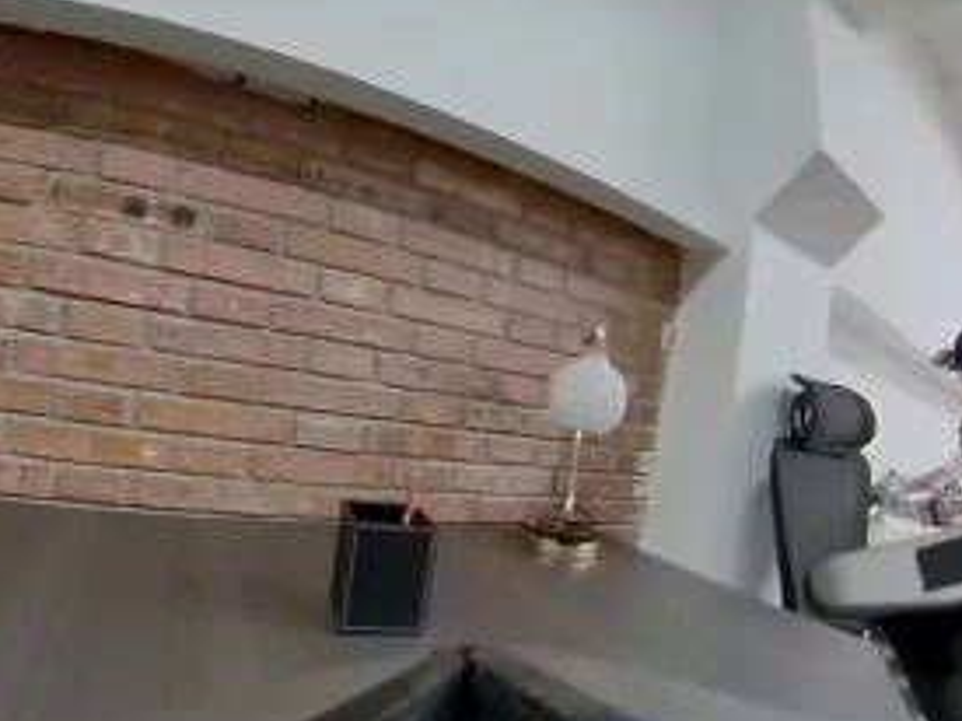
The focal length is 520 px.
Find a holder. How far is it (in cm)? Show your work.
Location: (379, 561)
Edge pixels: (332, 563), (433, 575)
Apparent span = sqrt((433 - 332)^2 + (575 - 563)^2) = 102 px
Physical span: about 10.0 cm
Depth = focal length * physical span / apparent span = 520 * 10.0 / 102 = 51.0 cm
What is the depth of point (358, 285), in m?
0.845
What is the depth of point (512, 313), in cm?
98.7
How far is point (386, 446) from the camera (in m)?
0.888
